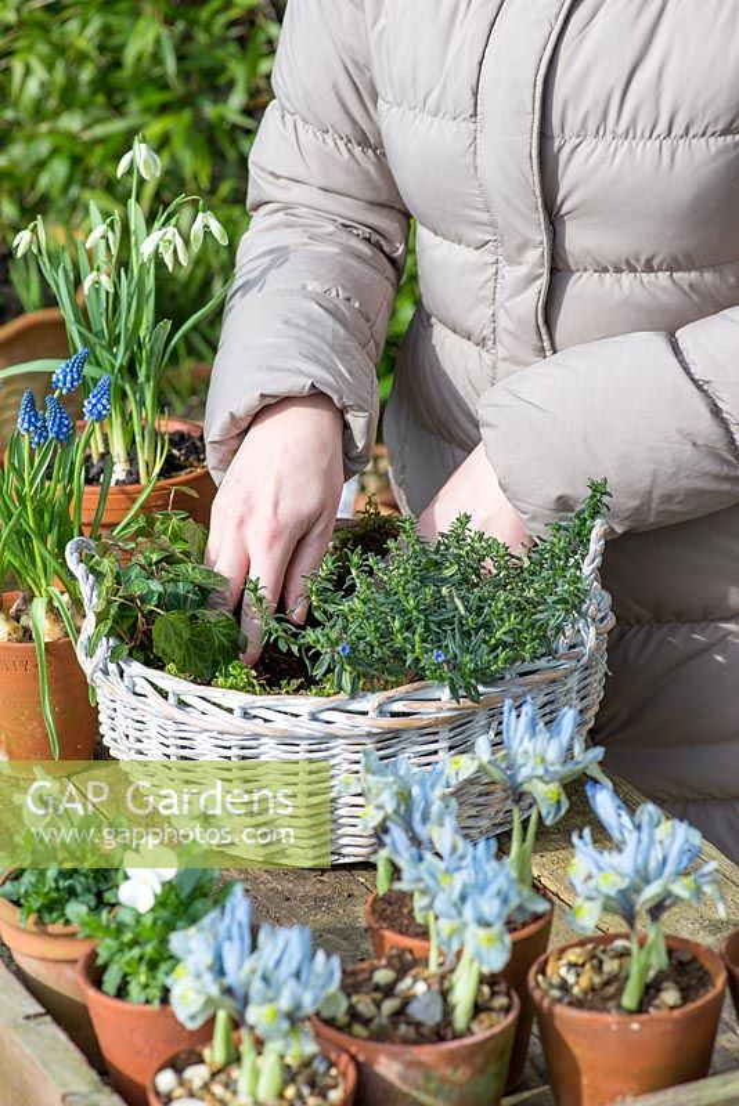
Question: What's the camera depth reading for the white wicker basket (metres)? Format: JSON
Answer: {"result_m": 1.26}

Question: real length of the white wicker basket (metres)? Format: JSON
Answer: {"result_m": 0.30}

